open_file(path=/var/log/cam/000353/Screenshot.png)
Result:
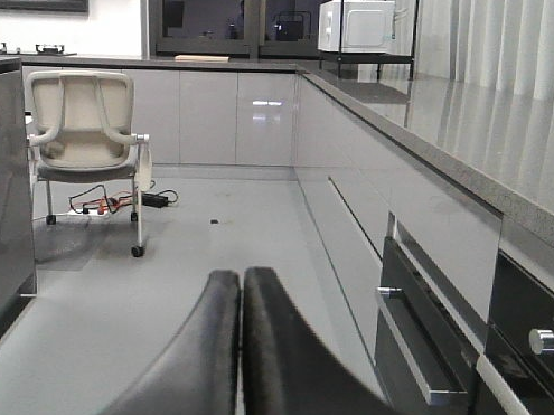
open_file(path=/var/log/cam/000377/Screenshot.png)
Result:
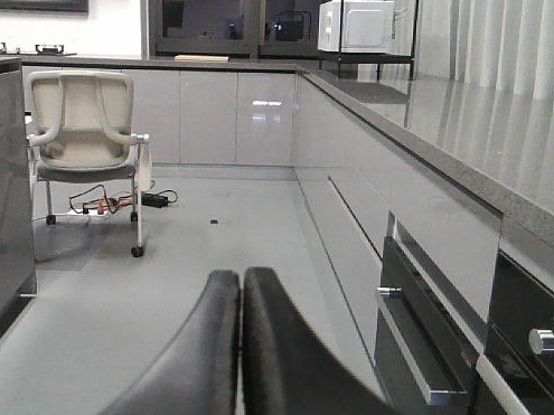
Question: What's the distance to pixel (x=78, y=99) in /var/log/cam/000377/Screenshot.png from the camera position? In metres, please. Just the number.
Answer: 2.37

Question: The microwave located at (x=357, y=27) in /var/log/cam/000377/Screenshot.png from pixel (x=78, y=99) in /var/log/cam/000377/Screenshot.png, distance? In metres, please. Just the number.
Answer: 1.32

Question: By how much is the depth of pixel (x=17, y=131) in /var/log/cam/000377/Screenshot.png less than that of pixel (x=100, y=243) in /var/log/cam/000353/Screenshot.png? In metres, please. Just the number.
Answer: 0.78

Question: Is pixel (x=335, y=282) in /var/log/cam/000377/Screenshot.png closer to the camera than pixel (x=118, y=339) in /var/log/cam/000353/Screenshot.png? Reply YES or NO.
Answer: NO

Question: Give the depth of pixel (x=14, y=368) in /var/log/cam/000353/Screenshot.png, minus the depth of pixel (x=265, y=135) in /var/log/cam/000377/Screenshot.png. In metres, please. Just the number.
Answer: -2.30

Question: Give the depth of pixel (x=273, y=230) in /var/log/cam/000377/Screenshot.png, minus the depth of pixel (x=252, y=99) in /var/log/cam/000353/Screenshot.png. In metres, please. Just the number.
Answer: -0.93

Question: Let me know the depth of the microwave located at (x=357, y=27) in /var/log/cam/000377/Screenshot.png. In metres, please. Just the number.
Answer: 2.59

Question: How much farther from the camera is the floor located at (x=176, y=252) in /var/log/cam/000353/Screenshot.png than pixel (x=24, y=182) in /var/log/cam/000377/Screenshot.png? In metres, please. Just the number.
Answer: 0.64

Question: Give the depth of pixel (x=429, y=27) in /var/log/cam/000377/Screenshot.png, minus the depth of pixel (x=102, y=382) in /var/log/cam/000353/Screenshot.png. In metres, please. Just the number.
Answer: 1.40

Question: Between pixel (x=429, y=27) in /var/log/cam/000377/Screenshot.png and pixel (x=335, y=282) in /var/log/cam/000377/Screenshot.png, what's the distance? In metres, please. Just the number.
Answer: 1.57

